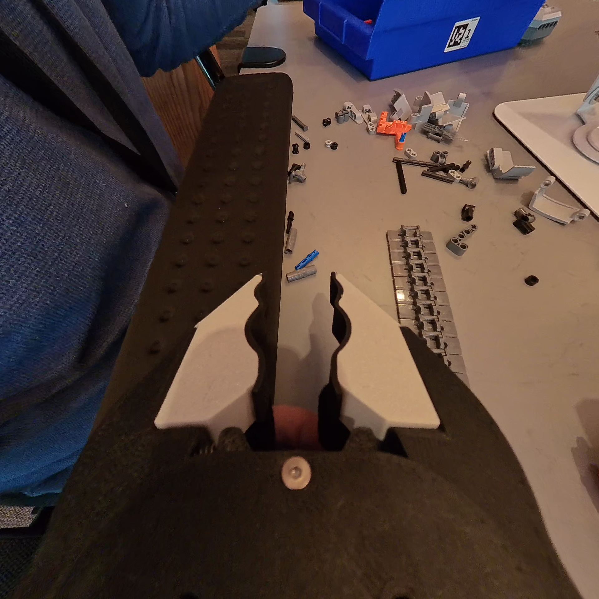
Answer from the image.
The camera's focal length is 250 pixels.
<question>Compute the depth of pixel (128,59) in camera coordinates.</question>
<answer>204 millimeters</answer>
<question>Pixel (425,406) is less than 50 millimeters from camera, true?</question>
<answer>no</answer>
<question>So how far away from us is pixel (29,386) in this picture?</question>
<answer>149 millimeters</answer>
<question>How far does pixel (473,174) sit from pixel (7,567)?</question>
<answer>567 millimeters</answer>
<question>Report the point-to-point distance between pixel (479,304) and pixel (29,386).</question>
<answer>302 millimeters</answer>
